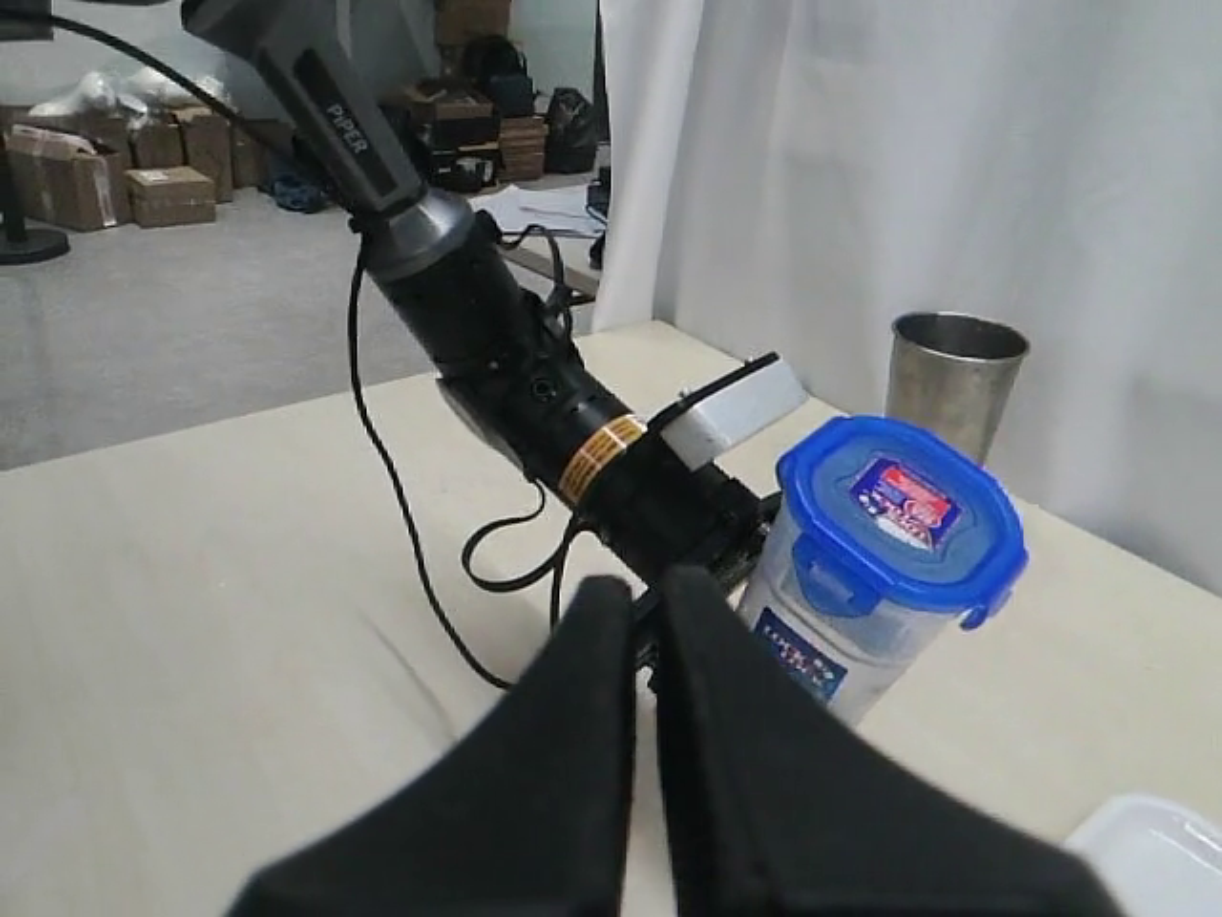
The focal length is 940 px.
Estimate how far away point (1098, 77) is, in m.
0.636
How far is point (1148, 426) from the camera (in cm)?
67.9
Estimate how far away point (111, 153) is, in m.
3.935
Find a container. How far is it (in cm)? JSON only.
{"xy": [898, 535], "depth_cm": 32.6}
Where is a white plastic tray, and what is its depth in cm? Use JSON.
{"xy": [1152, 849], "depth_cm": 45.3}
